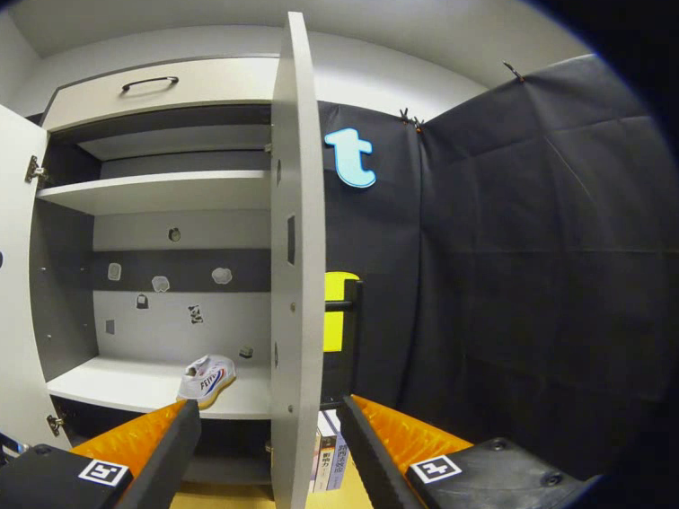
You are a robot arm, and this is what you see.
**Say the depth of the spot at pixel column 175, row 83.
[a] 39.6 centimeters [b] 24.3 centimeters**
[a] 39.6 centimeters

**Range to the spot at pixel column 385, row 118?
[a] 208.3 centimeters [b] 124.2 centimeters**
[b] 124.2 centimeters

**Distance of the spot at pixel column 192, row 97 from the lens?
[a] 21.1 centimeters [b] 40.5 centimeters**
[b] 40.5 centimeters

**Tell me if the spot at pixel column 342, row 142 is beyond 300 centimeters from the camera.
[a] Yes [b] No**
[b] No

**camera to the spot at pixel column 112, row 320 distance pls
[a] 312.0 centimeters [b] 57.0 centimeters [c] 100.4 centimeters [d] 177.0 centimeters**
[b] 57.0 centimeters

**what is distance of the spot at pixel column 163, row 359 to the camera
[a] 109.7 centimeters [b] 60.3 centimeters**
[b] 60.3 centimeters

